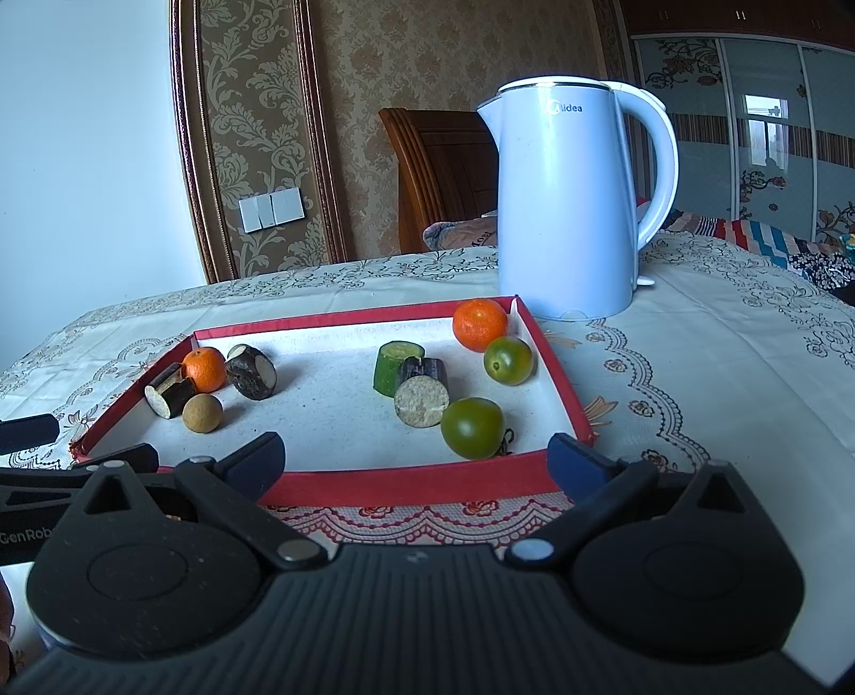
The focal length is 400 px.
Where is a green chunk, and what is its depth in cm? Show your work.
Location: (393, 353)
Opposite edges: (374, 388), (409, 342)
Size in pixels = √((409 − 374)² + (388 − 342)²) = 58 px
True size ≈ 4.0 cm
Depth = focal length × true size ÷ size in pixels = 400 × 4.0 ÷ 58 = 27.6 cm
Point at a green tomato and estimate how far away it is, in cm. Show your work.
Location: (473, 423)
Opposite edges: (440, 428), (505, 428)
Size in pixels = 505 − 440 = 65 px
True size ≈ 3.4 cm
Depth = focal length × true size ÷ size in pixels = 400 × 3.4 ÷ 65 = 20.9 cm
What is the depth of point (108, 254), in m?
0.802
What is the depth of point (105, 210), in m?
0.760
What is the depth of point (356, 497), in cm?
18.1
